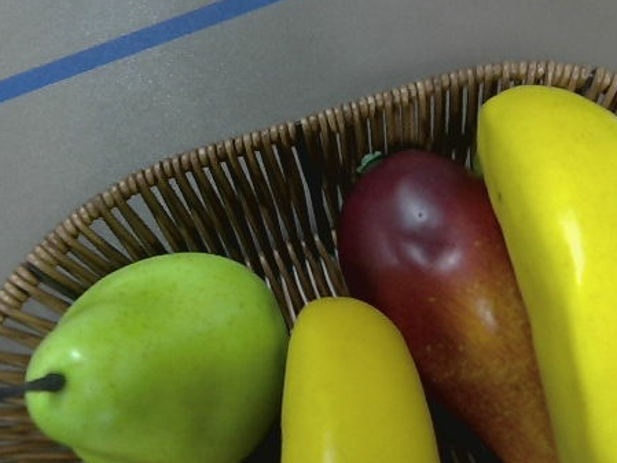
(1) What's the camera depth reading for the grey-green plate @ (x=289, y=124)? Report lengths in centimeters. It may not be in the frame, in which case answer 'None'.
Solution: None
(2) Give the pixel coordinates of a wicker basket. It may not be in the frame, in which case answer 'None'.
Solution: (x=208, y=191)
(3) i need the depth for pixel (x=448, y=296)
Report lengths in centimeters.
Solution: 18.4 cm.
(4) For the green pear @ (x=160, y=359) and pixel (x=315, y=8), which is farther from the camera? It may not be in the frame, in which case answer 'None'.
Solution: Pixel (x=315, y=8).
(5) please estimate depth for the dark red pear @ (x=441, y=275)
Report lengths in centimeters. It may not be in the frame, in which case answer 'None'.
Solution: 18.5 cm.
